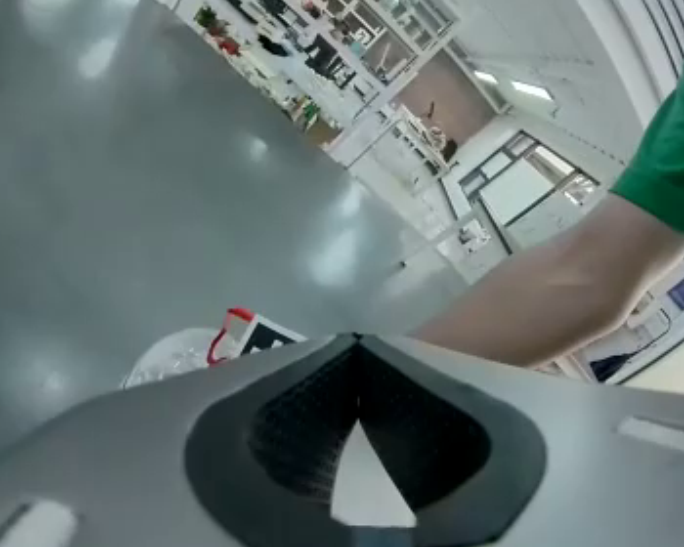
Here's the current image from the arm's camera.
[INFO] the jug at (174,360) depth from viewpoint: 453 mm
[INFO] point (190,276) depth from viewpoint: 1016 mm
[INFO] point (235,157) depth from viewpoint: 1528 mm
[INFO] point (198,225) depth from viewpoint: 1140 mm
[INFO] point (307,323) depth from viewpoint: 1347 mm
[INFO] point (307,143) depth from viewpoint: 2352 mm
